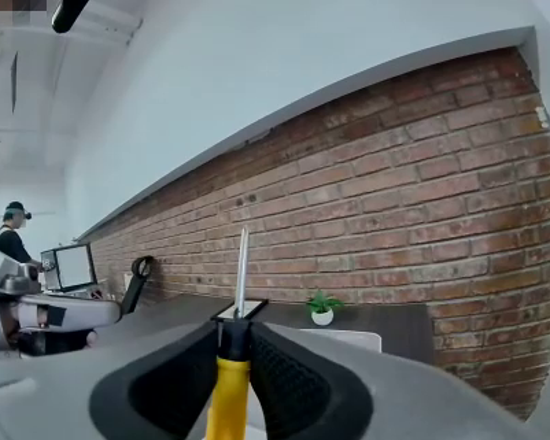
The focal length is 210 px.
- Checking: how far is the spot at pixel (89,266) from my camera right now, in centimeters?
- 155.7 centimeters
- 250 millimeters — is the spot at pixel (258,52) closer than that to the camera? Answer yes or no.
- no
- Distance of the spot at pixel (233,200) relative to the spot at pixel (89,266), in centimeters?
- 189.6 centimeters
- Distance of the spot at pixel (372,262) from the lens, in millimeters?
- 637 millimeters
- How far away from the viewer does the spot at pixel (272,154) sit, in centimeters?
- 77.7 centimeters
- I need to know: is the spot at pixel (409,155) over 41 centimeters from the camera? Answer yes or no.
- yes
